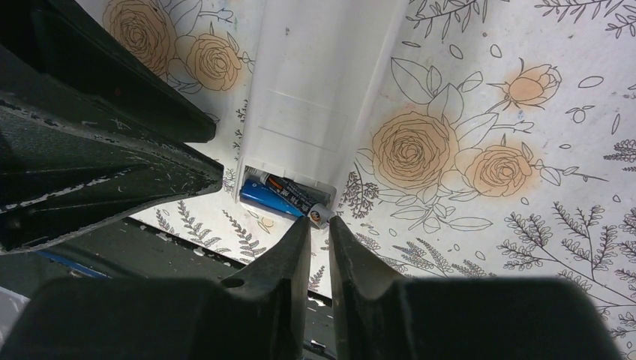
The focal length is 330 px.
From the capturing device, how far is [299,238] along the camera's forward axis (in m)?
0.113

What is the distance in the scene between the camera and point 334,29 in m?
0.125

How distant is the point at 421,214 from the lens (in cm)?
16.9

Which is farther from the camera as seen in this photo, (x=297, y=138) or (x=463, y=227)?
(x=463, y=227)

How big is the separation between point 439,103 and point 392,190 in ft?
0.159

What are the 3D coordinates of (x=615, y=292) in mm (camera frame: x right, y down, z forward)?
(152, 56, 166)

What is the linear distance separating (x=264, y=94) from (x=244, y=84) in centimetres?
2.5

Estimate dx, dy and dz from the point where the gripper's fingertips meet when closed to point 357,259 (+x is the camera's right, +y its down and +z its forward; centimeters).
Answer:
(1.1, 0.3, -5.6)

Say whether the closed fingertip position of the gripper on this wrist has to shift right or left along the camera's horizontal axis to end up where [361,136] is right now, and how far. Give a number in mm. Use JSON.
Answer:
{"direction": "right", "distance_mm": 21}

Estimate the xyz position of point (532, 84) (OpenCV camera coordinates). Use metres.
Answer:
(0.089, -0.042, 0.135)

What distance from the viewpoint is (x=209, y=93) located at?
6.51 inches

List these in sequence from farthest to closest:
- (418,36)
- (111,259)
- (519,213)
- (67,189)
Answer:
(111,259) → (519,213) → (418,36) → (67,189)

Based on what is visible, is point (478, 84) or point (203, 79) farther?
point (203, 79)

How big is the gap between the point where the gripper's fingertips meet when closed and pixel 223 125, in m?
0.074

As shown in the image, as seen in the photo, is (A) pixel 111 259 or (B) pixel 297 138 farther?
(A) pixel 111 259

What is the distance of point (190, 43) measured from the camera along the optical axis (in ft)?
0.514

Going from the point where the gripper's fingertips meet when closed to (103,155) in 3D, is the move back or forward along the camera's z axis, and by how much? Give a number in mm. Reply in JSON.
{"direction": "back", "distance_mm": 34}

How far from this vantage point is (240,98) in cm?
16.3

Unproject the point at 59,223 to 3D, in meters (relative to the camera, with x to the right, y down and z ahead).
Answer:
(-0.099, 0.015, 0.121)

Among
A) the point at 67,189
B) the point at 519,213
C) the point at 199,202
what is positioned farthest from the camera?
the point at 199,202

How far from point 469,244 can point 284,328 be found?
0.450ft

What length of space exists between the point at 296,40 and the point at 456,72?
0.069m

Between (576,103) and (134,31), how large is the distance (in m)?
0.206

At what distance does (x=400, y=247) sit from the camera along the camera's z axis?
18.0 centimetres

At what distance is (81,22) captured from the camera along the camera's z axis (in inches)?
4.66

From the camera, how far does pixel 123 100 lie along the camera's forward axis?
140mm

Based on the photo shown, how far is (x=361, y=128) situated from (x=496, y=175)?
70mm
